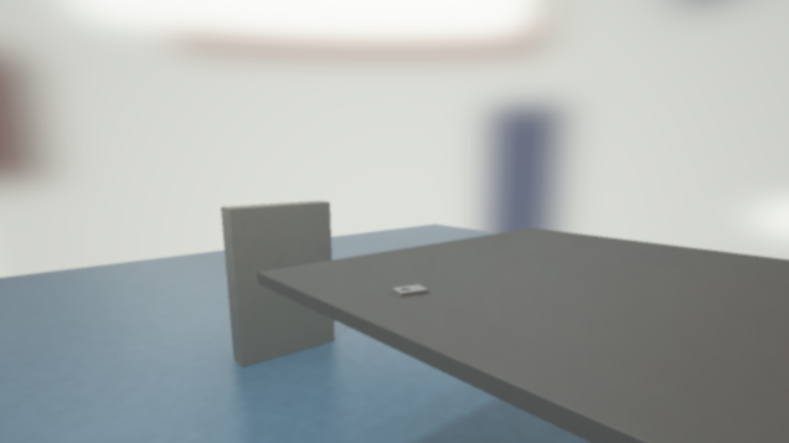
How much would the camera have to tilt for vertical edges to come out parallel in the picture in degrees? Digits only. 7
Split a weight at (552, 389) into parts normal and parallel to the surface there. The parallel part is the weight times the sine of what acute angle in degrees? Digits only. 0
